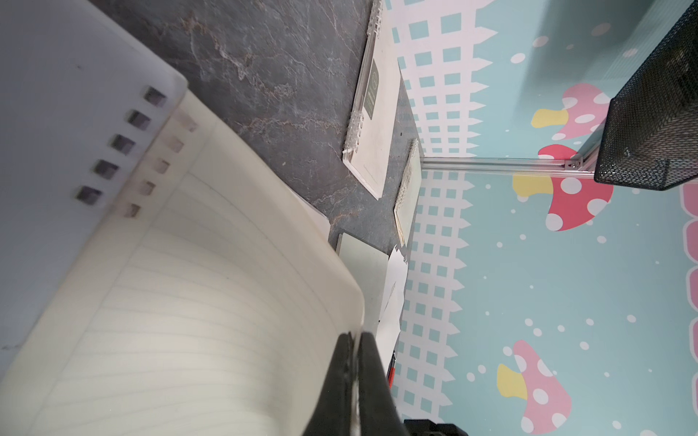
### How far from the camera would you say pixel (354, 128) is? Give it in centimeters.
28.1 cm

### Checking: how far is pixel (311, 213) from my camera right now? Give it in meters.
0.234 m

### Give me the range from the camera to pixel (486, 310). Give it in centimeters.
69.8 cm

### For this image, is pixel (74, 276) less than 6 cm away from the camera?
no

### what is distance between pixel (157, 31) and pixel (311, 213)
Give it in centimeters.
15.4 cm

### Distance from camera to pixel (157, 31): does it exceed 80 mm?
yes

